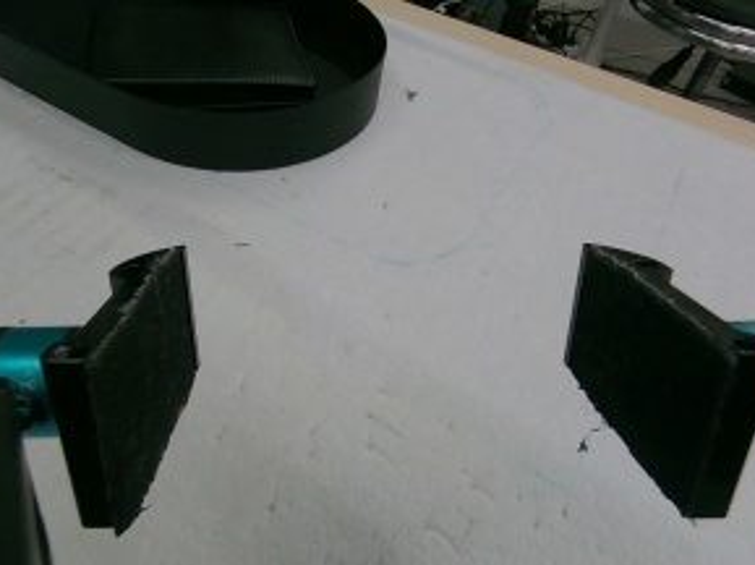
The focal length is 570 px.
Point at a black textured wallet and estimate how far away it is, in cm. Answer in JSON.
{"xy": [197, 53], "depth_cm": 29.3}
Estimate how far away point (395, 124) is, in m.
0.297
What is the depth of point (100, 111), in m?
0.262
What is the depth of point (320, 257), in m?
0.229
